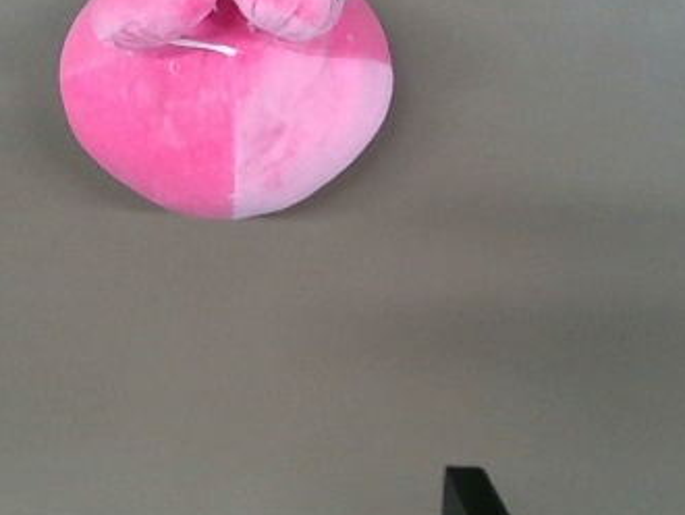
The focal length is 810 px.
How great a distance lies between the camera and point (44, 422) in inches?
22.05

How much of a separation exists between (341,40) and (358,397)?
26.7cm

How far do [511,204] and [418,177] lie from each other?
6.5cm

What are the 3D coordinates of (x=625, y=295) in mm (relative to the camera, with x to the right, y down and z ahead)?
(191, 25, 568)

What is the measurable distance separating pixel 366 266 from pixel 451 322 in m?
0.072

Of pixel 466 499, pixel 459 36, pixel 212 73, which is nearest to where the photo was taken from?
pixel 466 499

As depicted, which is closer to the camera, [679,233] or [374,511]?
[679,233]

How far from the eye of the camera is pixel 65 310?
53.5cm

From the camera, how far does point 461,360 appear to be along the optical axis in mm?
572

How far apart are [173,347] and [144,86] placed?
219mm

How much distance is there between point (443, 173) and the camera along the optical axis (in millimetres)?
528

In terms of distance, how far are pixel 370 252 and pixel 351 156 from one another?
0.105 metres

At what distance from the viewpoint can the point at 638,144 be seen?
0.534 metres

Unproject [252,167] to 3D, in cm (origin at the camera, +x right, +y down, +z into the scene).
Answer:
(-4.7, -4.7, 40.7)

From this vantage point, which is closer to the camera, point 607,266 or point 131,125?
point 131,125

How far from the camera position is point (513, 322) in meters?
0.566

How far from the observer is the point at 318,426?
57.8 centimetres

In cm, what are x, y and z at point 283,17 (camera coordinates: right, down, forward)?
(-2.6, -10.5, 34.2)

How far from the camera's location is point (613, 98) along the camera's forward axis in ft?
1.714

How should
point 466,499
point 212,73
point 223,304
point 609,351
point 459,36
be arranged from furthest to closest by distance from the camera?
point 609,351 → point 223,304 → point 459,36 → point 212,73 → point 466,499

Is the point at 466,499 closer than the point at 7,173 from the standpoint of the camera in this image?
Yes

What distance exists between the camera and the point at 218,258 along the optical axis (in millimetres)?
532

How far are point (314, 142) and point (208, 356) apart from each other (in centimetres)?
20.3
